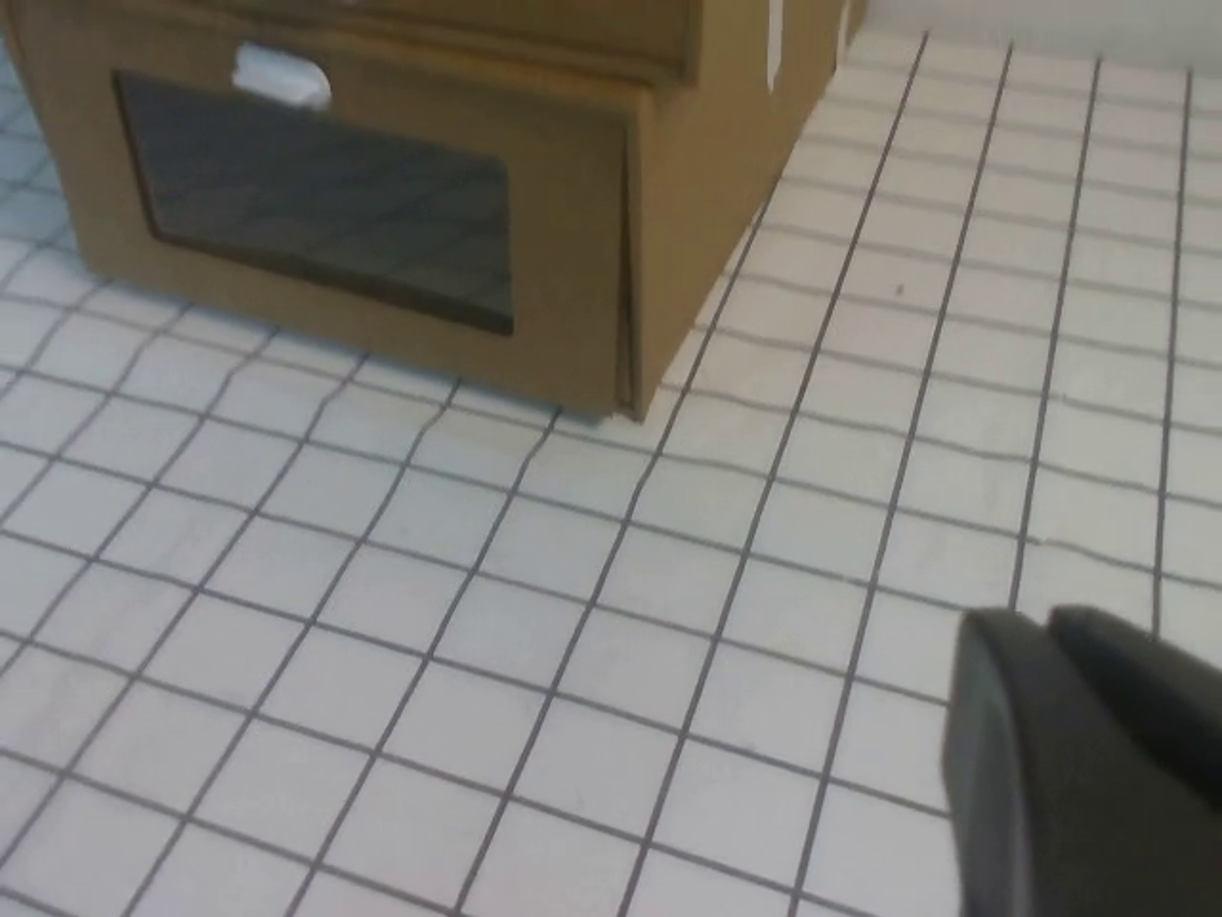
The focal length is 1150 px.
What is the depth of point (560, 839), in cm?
36.6
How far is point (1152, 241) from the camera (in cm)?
55.0
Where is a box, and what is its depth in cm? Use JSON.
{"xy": [506, 224], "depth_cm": 44.1}
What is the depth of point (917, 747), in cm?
38.2
